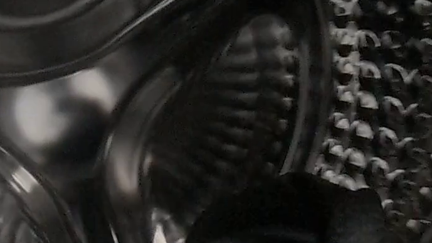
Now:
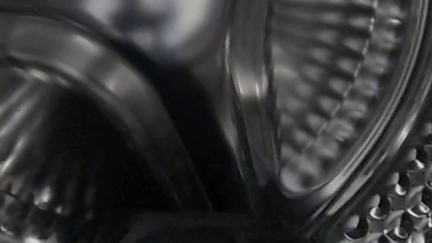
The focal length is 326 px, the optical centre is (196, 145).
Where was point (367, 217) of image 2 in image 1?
out of view
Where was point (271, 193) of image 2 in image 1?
out of view
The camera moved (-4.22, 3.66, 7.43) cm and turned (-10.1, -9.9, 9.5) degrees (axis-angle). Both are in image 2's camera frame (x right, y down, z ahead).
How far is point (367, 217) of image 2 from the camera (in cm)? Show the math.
Match in image 1: out of view, so can't triangulate
Depth by eye ~ 27.2 cm
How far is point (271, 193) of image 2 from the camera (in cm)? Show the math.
Match in image 1: out of view, so can't triangulate
Depth by eye ~ 26.5 cm
